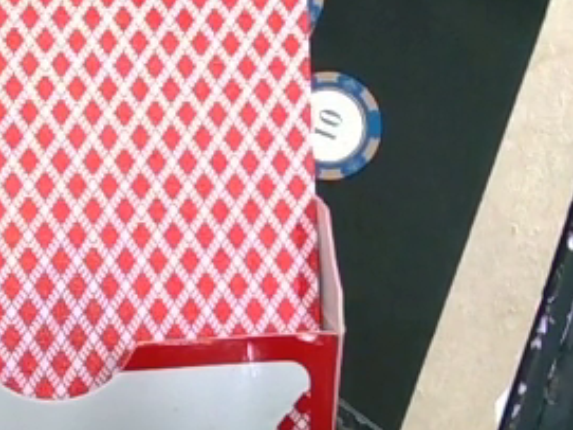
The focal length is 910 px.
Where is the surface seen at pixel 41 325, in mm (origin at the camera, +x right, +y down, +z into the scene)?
(-29, 13, 102)

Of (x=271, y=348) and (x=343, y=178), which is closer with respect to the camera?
(x=271, y=348)

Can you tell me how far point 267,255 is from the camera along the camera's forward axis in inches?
4.35

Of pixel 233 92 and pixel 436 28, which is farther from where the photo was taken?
pixel 436 28

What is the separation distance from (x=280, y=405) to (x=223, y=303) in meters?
0.014

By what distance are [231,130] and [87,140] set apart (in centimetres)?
1.8

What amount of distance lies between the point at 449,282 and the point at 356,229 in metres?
0.041

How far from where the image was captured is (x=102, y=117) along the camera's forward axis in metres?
0.107

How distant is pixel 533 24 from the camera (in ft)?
1.211

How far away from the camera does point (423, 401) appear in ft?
1.155

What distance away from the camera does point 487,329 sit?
359 mm

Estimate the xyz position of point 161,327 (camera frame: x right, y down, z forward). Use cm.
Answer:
(-1.5, 1.3, 10.6)

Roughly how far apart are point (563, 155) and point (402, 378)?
0.105m

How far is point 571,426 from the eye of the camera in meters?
0.362

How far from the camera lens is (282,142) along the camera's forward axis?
113 mm

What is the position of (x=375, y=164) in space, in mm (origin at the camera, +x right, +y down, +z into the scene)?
(31, -19, 352)

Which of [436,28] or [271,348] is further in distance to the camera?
[436,28]

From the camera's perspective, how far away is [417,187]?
1.166 ft

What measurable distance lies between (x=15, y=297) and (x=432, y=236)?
26.8 centimetres

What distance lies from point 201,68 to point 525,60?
0.911 feet

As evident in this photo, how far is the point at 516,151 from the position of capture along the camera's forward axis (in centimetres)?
36.5
